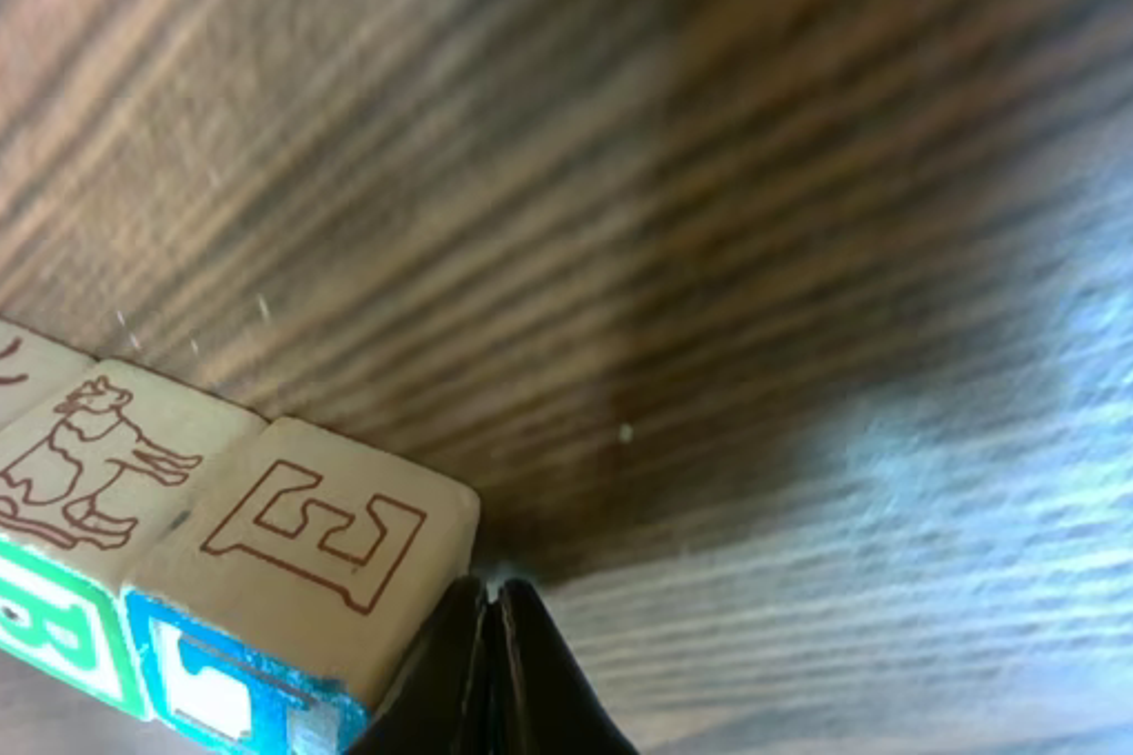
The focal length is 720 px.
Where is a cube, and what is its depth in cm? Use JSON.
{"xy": [43, 514], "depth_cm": 8.5}
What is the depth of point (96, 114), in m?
0.082
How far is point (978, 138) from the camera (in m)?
0.053
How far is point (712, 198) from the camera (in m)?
0.062
